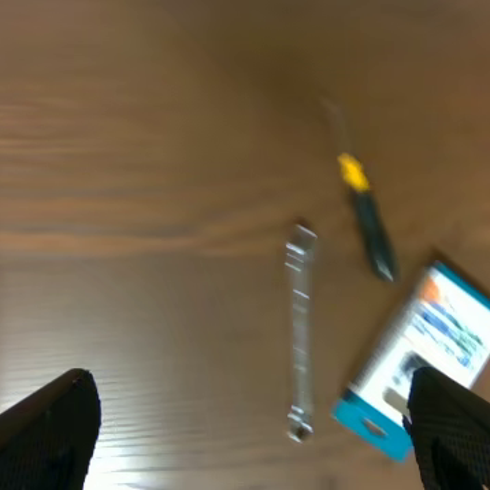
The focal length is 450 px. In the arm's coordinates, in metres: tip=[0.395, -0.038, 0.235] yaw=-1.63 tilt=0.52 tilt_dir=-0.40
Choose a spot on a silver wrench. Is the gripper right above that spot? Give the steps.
Silver wrench: at (299, 326)
Going straight down, the gripper lands at: (186, 305)
Offset right in the picture: about 0.088 m
Offset up in the picture: about -0.017 m
Picture right, in the arm's axes = (cos(yaw), sin(yaw)) = (cos(-1.63), sin(-1.63)) = (-0.059, -0.998)
Picture up, in the arm's axes = (-sin(yaw), cos(yaw)) = (0.998, -0.059)
Move = offset right * picture right + offset up * picture up = 0.088 * (-0.059, -0.998) + (-0.017) * (0.998, -0.059) = (-0.022, -0.087) m
Goal = tip + move = (0.395, -0.038) + (-0.022, -0.087) = (0.373, -0.125) m
Length of the move = sqrt((-0.022)^2 + (-0.087)^2) = 0.090 m
Lined up (within 0.02 m)? 0.090 >= 0.02, so no
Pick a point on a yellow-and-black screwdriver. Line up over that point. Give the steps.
Yellow-and-black screwdriver: at (366, 222)
Going straight down, the gripper lands at: (186, 305)
Offset right in the picture: about 0.139 m
Offset up in the picture: about 0.065 m
Picture right, in the arm's axes = (cos(yaw), sin(yaw)) = (cos(-1.63), sin(-1.63)) = (-0.059, -0.998)
Picture up, in the arm's axes = (-sin(yaw), cos(yaw)) = (0.998, -0.059)
Move = offset right * picture right + offset up * picture up = 0.139 * (-0.059, -0.998) + 0.065 * (0.998, -0.059) = (0.057, -0.143) m
Goal = tip + move = (0.395, -0.038) + (0.057, -0.143) = (0.452, -0.181) m
Length of the move = sqrt(0.057^2 + (-0.143)^2) = 0.154 m
Lined up already (within 0.02 m)? 0.154 >= 0.02, so no
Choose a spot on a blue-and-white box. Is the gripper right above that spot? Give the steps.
Blue-and-white box: at (427, 355)
Going straight down, the gripper lands at: (186, 305)
Offset right in the picture: about 0.187 m
Offset up in the picture: about -0.039 m
Picture right, in the arm's axes = (cos(yaw), sin(yaw)) = (cos(-1.63), sin(-1.63)) = (-0.059, -0.998)
Picture up, in the arm's axes = (-sin(yaw), cos(yaw)) = (0.998, -0.059)
Move = offset right * picture right + offset up * picture up = 0.187 * (-0.059, -0.998) + (-0.039) * (0.998, -0.059) = (-0.050, -0.184) m
Goal = tip + move = (0.395, -0.038) + (-0.050, -0.184) = (0.345, -0.222) m
Length of the move = sqrt((-0.050)^2 + (-0.184)^2) = 0.191 m
Lined up (within 0.02 m)? 0.191 >= 0.02, so no
